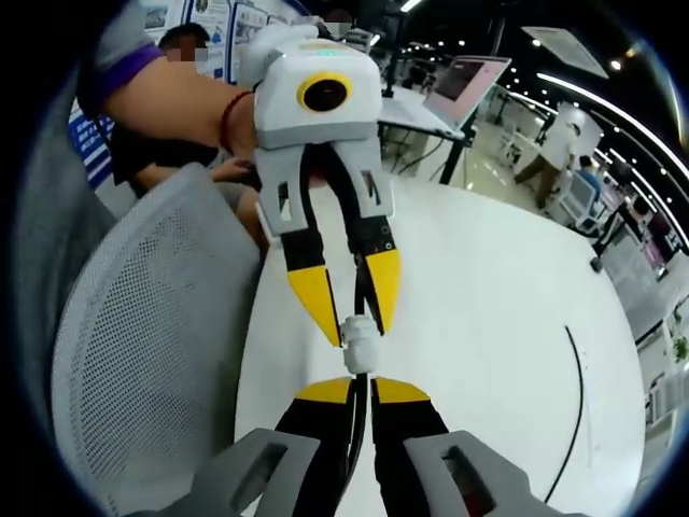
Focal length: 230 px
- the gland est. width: 2.0 cm
